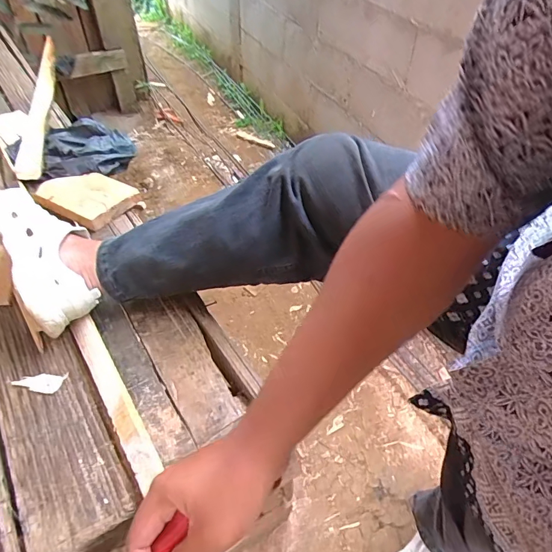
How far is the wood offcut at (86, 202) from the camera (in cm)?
85.2
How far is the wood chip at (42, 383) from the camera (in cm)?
58.5
